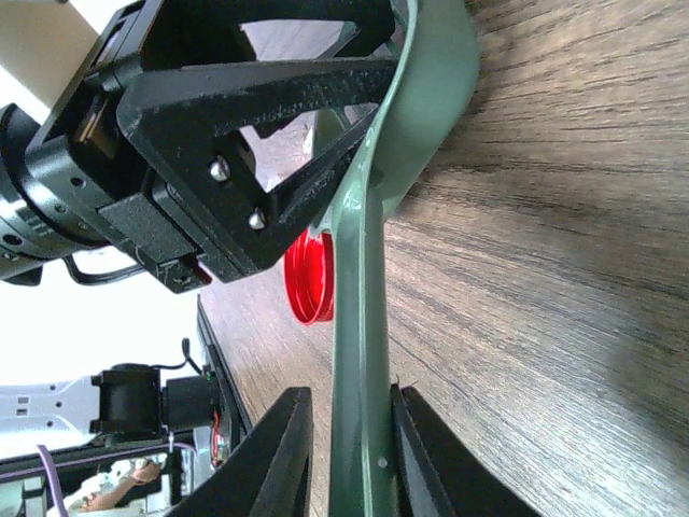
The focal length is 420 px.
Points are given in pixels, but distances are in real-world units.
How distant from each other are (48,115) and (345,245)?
0.292 feet

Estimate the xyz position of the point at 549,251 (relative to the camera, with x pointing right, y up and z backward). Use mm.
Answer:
(51, 2, -103)

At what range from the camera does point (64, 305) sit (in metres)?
0.701

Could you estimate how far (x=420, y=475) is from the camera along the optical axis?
61 millimetres

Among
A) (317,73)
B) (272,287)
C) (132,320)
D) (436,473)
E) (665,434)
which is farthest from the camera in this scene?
(132,320)

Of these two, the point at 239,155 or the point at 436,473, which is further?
the point at 239,155

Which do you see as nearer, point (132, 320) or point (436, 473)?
point (436, 473)

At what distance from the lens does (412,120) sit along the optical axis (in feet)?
0.357

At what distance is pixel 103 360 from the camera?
764 millimetres

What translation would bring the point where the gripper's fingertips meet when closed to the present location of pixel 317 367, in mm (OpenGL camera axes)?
(-16, -29, -150)

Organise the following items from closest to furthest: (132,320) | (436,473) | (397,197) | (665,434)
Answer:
(436,473), (665,434), (397,197), (132,320)

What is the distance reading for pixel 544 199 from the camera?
0.342 feet

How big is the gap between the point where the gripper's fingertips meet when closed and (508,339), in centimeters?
5.0

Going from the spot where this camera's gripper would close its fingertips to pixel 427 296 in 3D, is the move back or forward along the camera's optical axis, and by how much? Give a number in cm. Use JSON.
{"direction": "forward", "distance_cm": 5.3}

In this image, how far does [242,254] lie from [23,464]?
0.787 m

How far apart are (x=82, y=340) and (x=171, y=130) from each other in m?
0.779

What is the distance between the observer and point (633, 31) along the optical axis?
0.085 metres

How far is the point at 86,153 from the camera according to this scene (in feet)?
0.349

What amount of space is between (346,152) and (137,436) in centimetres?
45.2

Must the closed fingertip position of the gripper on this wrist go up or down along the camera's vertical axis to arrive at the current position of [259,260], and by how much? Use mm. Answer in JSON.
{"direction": "up", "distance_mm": 34}

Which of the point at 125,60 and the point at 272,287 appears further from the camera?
the point at 272,287

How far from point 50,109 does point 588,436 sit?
0.530 ft

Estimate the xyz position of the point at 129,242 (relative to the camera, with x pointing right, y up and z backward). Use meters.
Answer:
(-0.063, 0.005, -0.124)

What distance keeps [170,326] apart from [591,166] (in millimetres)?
810

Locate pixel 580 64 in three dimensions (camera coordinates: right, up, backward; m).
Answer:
(0.055, 0.045, -0.095)

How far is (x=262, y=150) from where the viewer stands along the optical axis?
1.152 feet

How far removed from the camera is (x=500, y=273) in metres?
0.118
